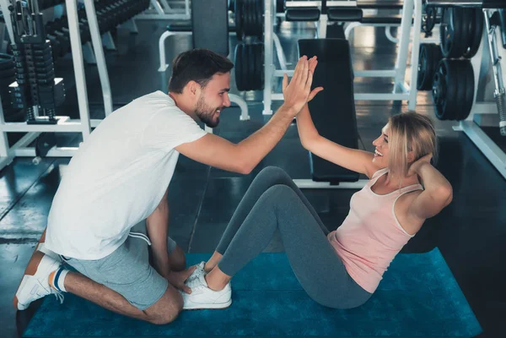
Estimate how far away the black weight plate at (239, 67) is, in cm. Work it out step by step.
Edge pixels: (238, 43), (239, 91)
Real size: about 34.0 cm
Size in pixels = sqrt((239 - 238)^2 + (91 - 43)^2) = 48 px
Focal length: about 580 px
Depth = focal length * real size / size in pixels = 580 * 34.0 / 48 = 410.8 cm
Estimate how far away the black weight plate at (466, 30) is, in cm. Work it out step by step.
Edge pixels: (467, 8), (467, 58)
Real size: about 32.6 cm
Size in pixels = 58 - 8 = 50 px
Depth = focal length * real size / size in pixels = 580 * 32.6 / 50 = 378.2 cm
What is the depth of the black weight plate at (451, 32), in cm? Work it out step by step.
Edge pixels: (450, 7), (453, 57)
Real size: about 33.8 cm
Size in pixels = sqrt((453 - 450)^2 + (57 - 7)^2) = 50 px
Depth = focal length * real size / size in pixels = 580 * 33.8 / 50 = 392.1 cm
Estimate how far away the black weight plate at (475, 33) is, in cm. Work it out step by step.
Edge pixels: (478, 8), (471, 57)
Real size: about 32.9 cm
Size in pixels = sqrt((478 - 471)^2 + (57 - 8)^2) = 49 px
Depth = focal length * real size / size in pixels = 580 * 32.9 / 49 = 389.4 cm
